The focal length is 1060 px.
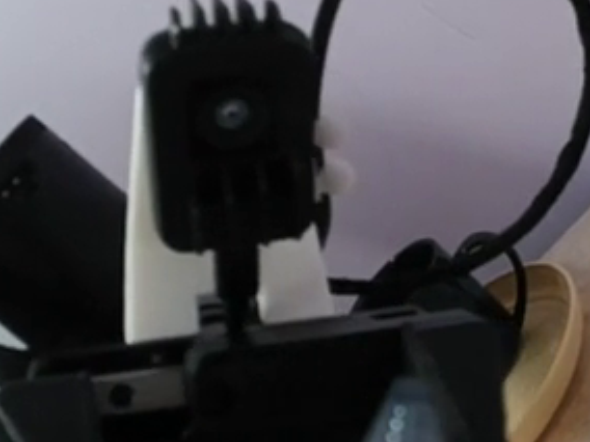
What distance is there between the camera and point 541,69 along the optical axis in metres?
0.767

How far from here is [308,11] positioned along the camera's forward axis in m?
0.751

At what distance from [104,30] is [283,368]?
56.0 cm

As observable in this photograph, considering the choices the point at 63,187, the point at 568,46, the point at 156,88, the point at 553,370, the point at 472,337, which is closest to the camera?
the point at 156,88

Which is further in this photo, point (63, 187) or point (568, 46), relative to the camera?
point (568, 46)

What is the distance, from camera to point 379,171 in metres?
0.788

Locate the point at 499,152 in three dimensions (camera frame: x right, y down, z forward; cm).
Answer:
(15.4, -5.2, 78.5)

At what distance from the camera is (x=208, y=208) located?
228 mm

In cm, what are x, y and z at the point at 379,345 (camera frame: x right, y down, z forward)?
(1.9, 2.9, 24.1)

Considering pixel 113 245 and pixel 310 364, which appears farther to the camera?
pixel 113 245

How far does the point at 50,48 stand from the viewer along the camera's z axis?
757 mm

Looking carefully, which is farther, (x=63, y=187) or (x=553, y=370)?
(x=553, y=370)

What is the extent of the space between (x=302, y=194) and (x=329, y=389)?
46mm

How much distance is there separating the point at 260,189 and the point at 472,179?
581mm

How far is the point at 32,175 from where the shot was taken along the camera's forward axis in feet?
1.010

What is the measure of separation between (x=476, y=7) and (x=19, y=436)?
610 mm

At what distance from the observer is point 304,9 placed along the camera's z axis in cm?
75.1

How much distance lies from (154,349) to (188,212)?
4.7 centimetres

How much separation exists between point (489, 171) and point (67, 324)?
524 mm

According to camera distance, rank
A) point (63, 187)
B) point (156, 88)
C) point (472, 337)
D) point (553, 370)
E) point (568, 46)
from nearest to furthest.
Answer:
point (156, 88) < point (472, 337) < point (63, 187) < point (553, 370) < point (568, 46)

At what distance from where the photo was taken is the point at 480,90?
77.0 cm

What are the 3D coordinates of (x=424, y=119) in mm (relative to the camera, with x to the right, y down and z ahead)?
(96, -75, 776)

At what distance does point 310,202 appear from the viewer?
23.3cm
